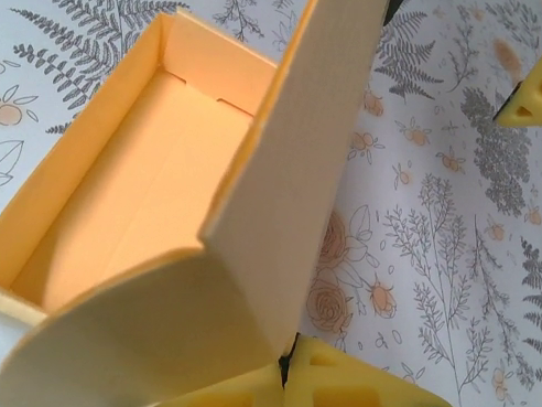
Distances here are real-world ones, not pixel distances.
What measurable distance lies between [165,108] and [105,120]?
1.33 inches

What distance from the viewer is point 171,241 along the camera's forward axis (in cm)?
18.8

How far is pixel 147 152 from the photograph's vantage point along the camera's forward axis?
0.202 meters

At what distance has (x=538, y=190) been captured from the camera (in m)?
0.372

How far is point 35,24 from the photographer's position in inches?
8.38

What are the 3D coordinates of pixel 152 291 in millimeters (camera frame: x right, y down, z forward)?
(-15, 11, 53)

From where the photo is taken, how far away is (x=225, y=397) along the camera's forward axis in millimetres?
71

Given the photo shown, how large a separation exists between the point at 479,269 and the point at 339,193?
0.403ft

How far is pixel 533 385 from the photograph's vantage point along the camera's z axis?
11.26 inches

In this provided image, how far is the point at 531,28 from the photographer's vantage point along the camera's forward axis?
484mm

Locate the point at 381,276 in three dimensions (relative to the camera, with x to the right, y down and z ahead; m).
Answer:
(0.067, 0.044, 0.259)

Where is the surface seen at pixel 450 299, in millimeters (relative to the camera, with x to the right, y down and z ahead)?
(116, 62, 278)

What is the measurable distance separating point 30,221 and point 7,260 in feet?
0.053

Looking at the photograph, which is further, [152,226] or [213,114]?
[213,114]

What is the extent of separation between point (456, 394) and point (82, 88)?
269mm

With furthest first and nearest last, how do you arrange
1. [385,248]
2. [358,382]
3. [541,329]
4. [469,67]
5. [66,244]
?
1. [469,67]
2. [541,329]
3. [385,248]
4. [66,244]
5. [358,382]

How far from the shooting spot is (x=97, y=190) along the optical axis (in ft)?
0.619

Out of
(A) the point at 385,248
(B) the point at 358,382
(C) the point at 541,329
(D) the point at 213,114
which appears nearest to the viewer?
(B) the point at 358,382

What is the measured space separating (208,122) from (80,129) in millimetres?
65

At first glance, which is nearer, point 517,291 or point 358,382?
point 358,382

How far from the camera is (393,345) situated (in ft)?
0.804

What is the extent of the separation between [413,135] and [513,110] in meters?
0.177

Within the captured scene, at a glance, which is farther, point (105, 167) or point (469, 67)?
point (469, 67)
